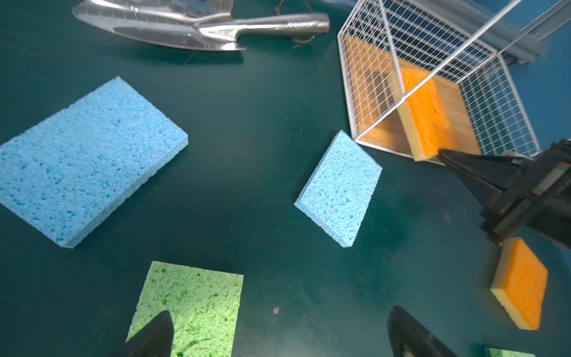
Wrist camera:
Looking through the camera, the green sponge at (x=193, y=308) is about 6 inches away.
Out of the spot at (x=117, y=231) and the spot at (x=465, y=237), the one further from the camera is the spot at (x=465, y=237).
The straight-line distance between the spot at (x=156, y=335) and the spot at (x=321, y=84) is 12 inches.
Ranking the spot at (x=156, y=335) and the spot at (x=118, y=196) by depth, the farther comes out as the spot at (x=118, y=196).
